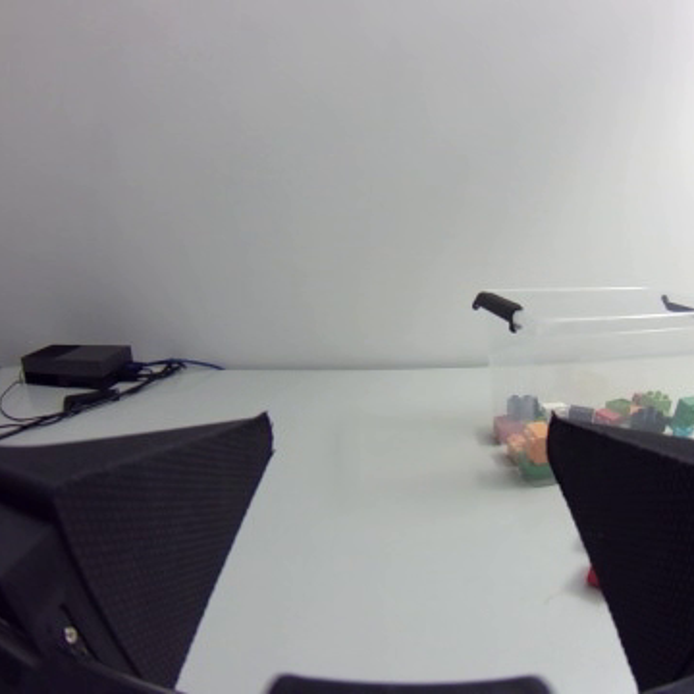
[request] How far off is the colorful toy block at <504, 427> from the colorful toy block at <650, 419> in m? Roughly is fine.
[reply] 0.17
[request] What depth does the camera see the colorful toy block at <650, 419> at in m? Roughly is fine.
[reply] 0.41
